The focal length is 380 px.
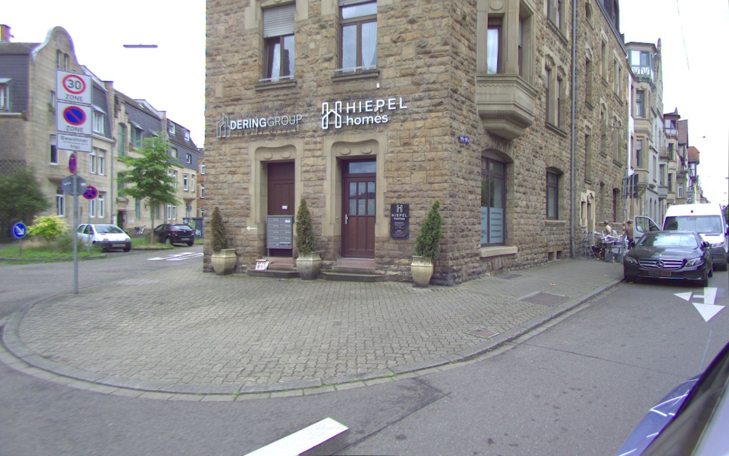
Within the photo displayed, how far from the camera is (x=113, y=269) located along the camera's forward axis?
43.2 feet

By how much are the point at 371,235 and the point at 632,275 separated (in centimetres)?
765

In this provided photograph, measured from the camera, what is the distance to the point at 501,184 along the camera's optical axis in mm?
11826

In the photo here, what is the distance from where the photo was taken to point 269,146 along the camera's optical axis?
10.2 m

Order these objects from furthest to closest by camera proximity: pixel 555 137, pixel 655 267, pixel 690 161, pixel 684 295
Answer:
pixel 690 161, pixel 555 137, pixel 655 267, pixel 684 295

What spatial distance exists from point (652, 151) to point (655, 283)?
1180 inches

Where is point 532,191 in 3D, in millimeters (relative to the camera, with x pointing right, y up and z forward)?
(5761, 1037, 12538)

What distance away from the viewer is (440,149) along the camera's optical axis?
28.8 feet

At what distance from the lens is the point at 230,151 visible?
10.6m

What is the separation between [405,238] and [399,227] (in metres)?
0.31

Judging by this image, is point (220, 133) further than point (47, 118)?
No

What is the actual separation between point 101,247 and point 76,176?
635 inches

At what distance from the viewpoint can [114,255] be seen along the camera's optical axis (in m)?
17.9

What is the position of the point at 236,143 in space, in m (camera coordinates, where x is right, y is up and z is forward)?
(-3.45, 2.15, 10.55)

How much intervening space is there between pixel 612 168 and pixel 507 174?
12813mm

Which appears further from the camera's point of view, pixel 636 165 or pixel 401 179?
pixel 636 165

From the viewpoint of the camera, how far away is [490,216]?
35.8ft

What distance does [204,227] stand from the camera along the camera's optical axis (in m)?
10.8

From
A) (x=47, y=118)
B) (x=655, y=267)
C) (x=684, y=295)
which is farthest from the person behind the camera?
(x=47, y=118)

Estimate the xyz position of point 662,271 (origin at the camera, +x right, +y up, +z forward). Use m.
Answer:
(8.13, -1.22, 10.12)

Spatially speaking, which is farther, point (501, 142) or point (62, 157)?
point (62, 157)

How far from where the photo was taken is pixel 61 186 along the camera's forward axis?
28.7 metres

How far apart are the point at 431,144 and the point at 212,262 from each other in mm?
6438
